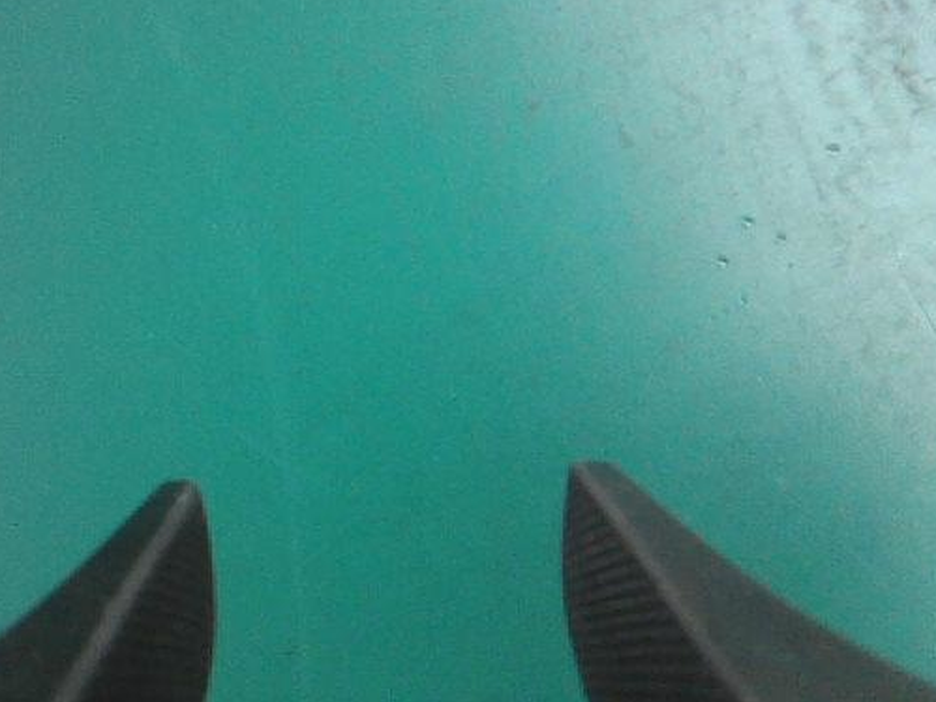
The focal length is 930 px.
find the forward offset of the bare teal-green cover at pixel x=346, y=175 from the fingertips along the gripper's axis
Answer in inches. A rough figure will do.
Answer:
about 9 in
